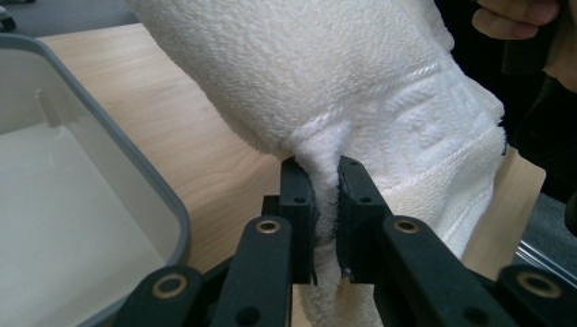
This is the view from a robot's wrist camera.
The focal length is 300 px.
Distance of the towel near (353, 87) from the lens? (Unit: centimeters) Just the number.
10.0

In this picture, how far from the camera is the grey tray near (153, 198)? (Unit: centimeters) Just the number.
18.1

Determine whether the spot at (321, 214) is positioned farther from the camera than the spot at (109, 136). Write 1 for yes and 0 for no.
0

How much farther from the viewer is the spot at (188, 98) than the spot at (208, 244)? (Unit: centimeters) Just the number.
12.6

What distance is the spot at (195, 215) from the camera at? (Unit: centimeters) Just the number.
25.6

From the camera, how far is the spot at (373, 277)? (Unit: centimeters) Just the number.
8.1

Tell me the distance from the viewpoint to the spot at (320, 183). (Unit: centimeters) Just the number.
9.4

